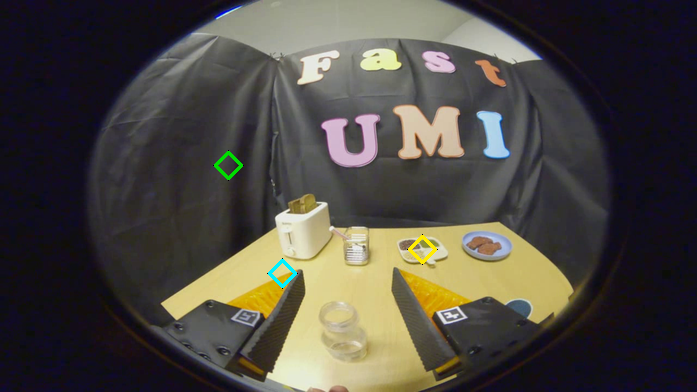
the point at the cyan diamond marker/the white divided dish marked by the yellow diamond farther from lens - the white divided dish marked by the yellow diamond
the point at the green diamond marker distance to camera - 63 centimeters
